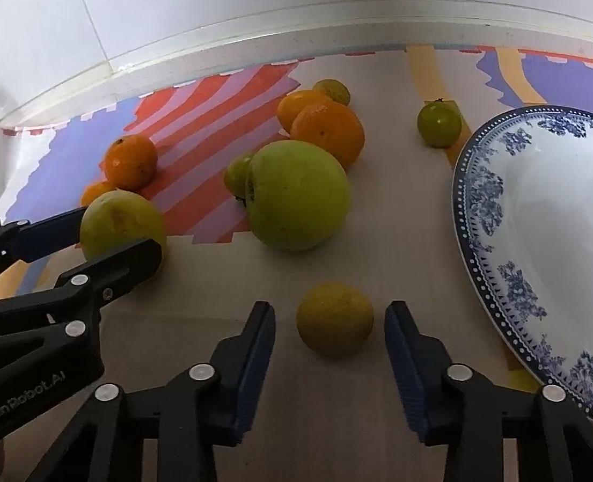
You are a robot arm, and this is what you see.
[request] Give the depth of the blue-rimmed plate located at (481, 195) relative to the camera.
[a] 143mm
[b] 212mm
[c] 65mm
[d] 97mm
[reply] a
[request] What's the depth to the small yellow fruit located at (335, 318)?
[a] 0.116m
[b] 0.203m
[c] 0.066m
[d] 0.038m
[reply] a
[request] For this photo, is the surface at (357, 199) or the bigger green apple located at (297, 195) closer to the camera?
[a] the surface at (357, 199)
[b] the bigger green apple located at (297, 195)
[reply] b
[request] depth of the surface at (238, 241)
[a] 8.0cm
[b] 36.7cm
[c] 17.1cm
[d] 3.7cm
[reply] c
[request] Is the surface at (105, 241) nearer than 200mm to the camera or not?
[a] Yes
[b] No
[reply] a
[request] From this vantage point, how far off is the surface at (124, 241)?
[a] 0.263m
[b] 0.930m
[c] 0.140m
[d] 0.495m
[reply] c
